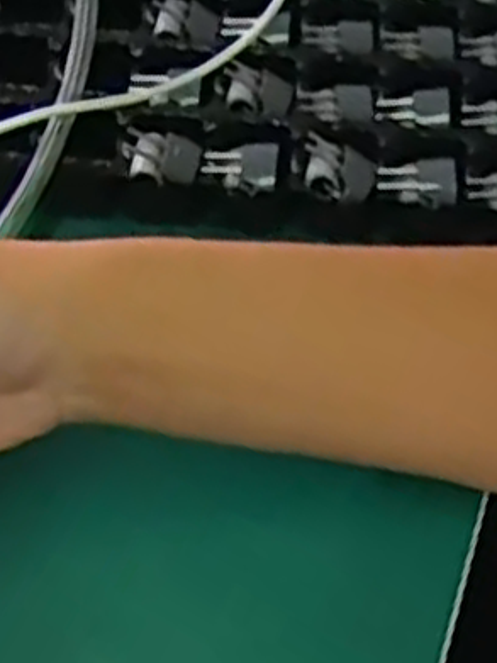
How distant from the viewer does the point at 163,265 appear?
0.310m

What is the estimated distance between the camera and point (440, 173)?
433mm

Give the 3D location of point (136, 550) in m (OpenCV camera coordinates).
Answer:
(-0.033, 0.064, 0.345)

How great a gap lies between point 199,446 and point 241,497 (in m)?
0.020

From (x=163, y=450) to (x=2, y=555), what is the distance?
0.056 m

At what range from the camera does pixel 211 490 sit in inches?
13.85

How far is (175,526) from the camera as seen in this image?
1.144 feet

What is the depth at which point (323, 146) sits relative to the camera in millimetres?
432

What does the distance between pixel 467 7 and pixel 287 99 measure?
0.313 feet

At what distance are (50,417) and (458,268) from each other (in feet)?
0.413

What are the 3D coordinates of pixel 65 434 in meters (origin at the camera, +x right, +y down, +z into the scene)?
(-0.054, 0.030, 0.346)

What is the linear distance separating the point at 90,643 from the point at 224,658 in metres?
0.039

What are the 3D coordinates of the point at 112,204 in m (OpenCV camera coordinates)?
(-0.051, -0.048, 0.436)

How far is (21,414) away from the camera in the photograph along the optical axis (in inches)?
12.77

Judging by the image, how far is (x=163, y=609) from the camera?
343 millimetres

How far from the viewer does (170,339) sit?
1.035 ft

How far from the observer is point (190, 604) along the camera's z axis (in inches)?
13.58

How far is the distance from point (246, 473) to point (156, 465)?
0.027 m
